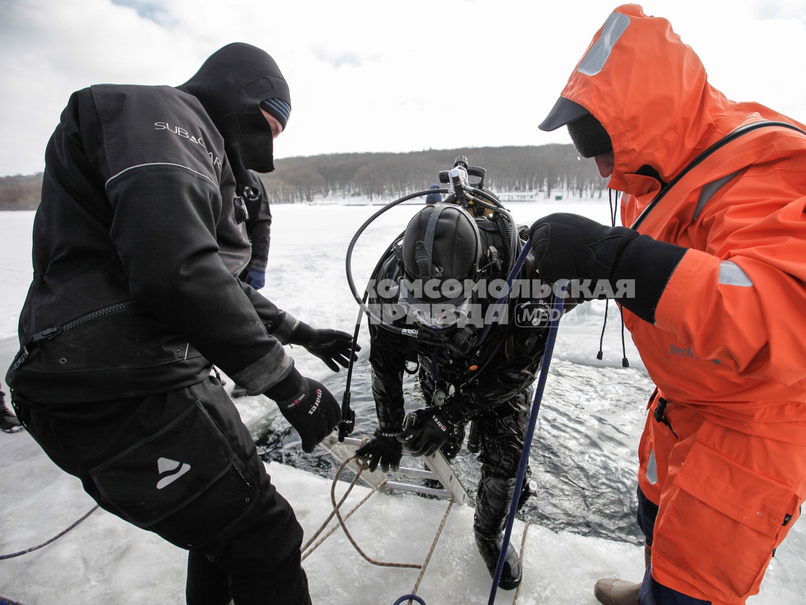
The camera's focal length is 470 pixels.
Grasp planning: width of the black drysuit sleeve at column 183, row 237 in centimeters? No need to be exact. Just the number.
20
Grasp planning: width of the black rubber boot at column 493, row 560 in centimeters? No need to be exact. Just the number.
9
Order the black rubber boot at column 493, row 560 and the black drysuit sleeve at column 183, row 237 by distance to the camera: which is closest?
black drysuit sleeve
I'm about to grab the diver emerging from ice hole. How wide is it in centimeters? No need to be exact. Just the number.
47
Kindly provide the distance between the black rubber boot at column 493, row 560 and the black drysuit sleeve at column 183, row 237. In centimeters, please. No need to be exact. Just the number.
114
